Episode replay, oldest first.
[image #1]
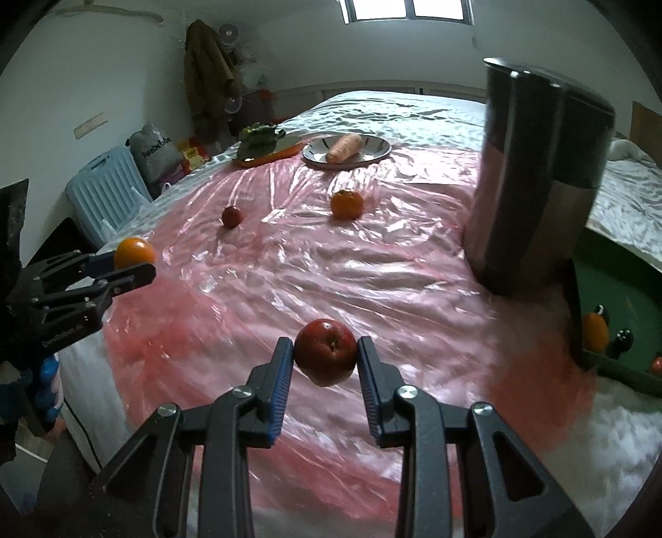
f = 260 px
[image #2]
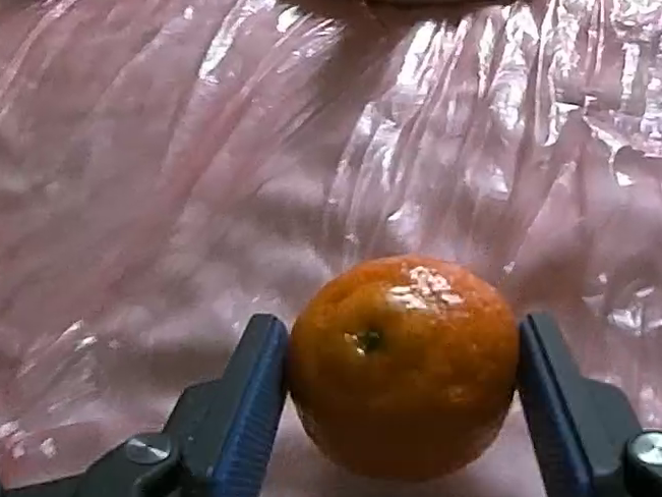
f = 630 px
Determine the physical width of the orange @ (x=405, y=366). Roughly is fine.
4 centimeters
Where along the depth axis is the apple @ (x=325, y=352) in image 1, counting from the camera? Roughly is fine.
11 centimeters
